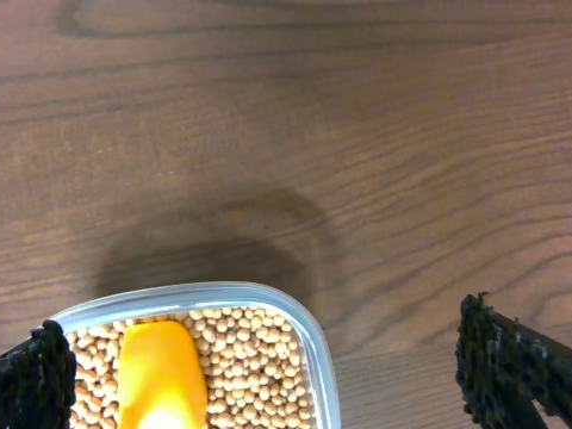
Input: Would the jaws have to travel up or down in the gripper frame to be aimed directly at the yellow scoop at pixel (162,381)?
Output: down
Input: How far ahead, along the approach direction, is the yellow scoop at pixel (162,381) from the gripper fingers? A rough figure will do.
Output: 2 in
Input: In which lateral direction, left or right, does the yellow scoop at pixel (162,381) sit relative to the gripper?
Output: left
